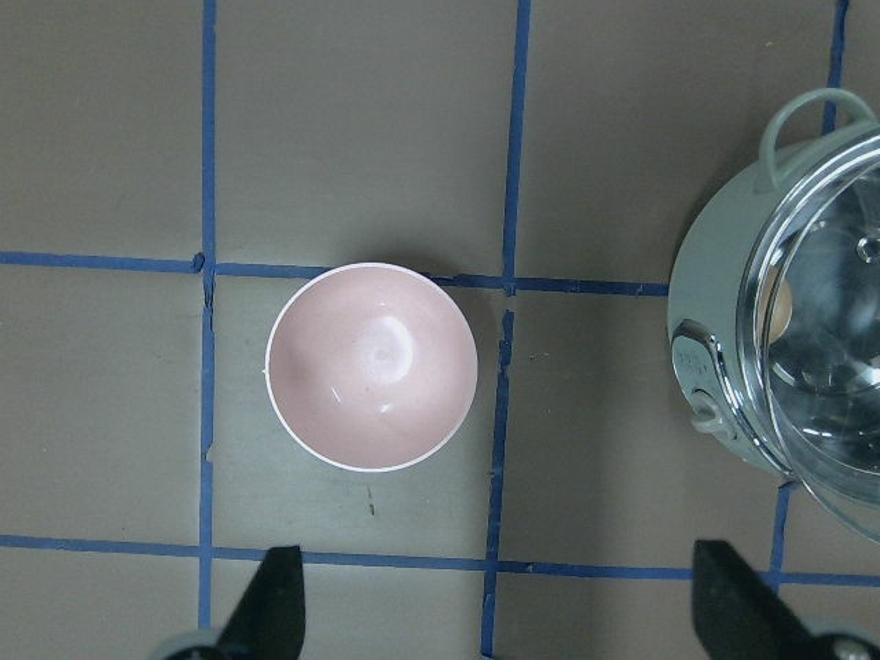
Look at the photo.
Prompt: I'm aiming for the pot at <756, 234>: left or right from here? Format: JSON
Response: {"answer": "right"}

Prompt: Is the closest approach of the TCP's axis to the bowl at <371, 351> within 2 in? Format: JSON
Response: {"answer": false}

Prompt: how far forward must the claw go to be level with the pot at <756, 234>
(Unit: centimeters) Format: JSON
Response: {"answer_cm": 22.9}

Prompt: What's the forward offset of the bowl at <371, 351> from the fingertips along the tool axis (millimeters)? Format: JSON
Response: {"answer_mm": 351}

